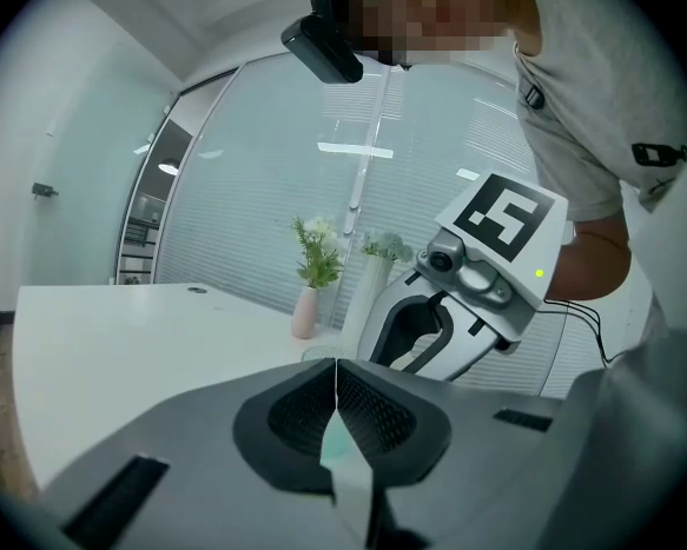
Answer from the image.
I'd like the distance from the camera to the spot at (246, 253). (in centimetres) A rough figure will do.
Approximately 68 centimetres.
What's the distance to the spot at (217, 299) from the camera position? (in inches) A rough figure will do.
Approximately 20 inches.
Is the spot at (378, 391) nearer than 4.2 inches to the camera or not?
Yes.
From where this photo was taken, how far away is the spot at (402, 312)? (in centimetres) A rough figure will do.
Approximately 15 centimetres.
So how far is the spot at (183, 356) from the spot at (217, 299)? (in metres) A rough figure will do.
Approximately 0.35 metres.
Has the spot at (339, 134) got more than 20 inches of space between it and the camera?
Yes.
